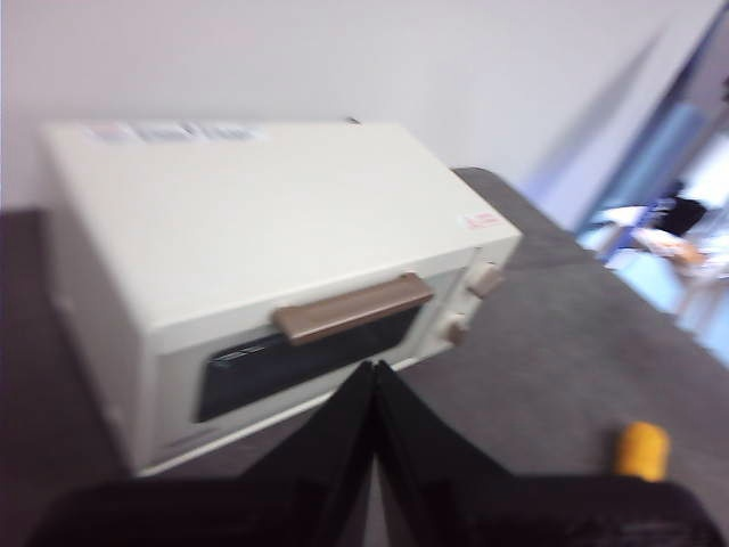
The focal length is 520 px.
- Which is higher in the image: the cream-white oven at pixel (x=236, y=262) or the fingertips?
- The cream-white oven at pixel (x=236, y=262) is higher in the image.
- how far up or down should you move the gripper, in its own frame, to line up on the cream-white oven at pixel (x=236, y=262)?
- Move 0.04 m down.
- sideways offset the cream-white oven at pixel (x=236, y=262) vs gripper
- Should be 0.09 m left.
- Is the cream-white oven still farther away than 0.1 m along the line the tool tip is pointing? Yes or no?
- yes
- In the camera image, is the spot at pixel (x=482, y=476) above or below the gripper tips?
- The spot at pixel (x=482, y=476) appears below the gripper tips in the camera image.
